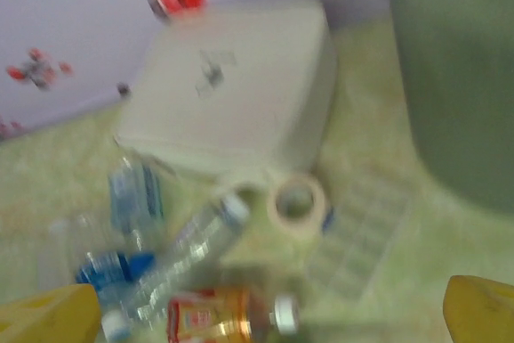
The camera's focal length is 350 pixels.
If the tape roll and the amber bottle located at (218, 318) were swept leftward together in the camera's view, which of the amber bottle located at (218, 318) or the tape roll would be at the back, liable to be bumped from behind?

The tape roll.

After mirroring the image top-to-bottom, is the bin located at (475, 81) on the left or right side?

Right.

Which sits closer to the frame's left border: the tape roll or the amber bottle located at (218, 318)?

The amber bottle.

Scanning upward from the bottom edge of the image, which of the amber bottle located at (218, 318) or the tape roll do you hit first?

The amber bottle.

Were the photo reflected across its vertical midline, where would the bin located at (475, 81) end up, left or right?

Left.

